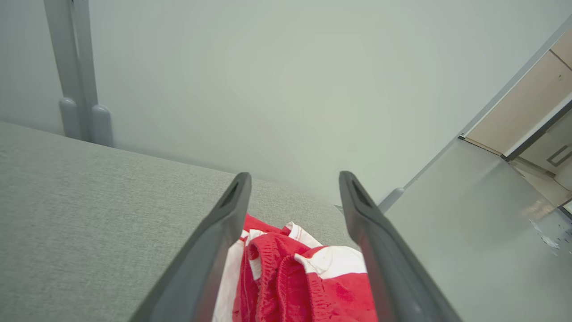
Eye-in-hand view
i need the depth for point x=106, y=201
Use centimetres. Just the number. 24.0
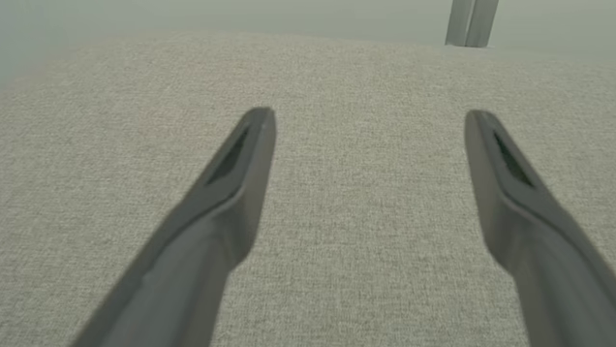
i need the depth for point x=107, y=88
Use centimetres. Just the number. 38.8
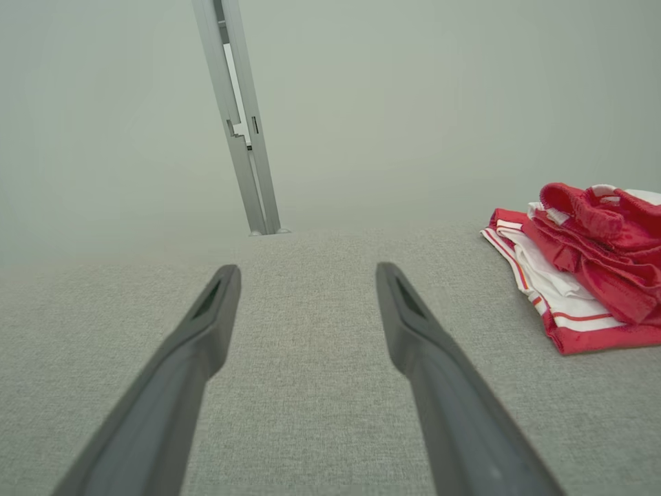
i need the depth for the post at x=241, y=123
Use centimetres. Just the number. 70.3
